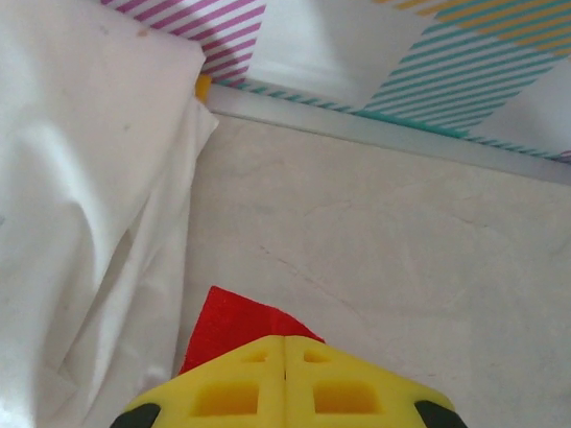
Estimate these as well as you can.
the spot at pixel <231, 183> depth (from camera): 24 cm.
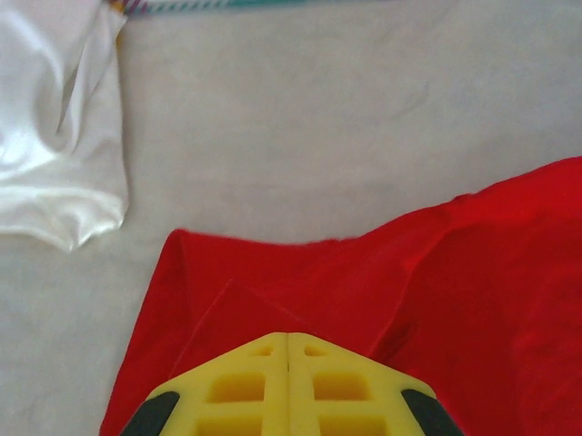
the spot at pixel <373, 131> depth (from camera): 32 cm.
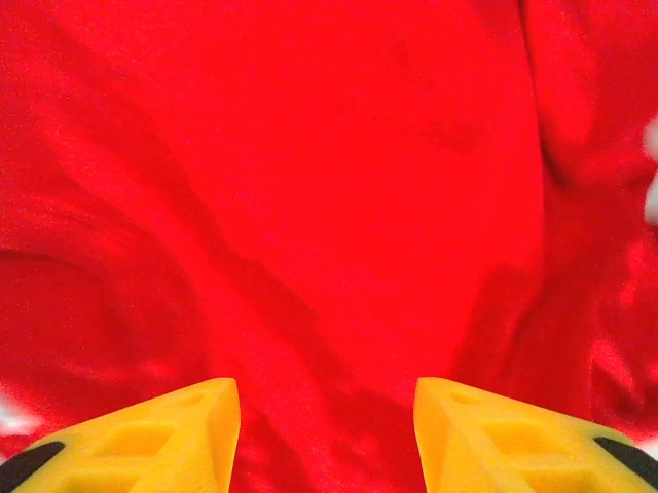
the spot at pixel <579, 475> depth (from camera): 6 cm.
